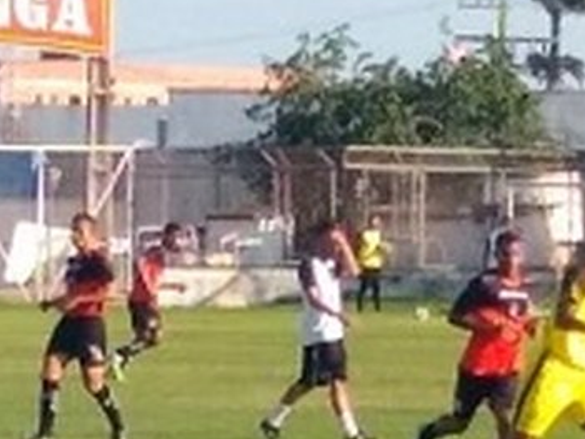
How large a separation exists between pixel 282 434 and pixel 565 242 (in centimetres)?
4460

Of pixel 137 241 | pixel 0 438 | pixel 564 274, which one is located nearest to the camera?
pixel 564 274

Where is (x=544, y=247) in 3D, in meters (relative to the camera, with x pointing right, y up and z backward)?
(4.86, -0.55, -79.69)

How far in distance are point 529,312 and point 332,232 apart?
213 inches

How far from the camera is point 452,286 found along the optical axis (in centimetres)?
7694

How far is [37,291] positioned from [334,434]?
4198cm

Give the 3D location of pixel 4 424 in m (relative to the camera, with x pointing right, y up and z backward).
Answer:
(-2.36, -1.68, -33.72)

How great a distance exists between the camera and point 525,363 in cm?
2803

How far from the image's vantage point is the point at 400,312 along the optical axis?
70589 mm

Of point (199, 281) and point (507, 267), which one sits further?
point (199, 281)

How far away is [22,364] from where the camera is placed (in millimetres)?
46301

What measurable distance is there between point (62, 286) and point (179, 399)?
6.76m

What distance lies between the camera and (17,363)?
4674 centimetres

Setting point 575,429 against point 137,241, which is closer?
point 575,429

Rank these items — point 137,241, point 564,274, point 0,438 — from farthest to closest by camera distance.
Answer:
1. point 137,241
2. point 0,438
3. point 564,274

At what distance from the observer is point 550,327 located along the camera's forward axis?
22.7 meters

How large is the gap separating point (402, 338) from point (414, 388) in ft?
51.5

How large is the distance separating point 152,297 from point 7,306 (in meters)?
31.9

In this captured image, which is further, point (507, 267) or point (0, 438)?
point (0, 438)

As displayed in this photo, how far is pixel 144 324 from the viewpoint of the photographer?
4025 cm

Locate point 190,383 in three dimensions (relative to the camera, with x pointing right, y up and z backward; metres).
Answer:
(-1.04, -1.67, -42.11)

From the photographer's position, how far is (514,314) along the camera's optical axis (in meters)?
26.3

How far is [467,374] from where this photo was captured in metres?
26.5
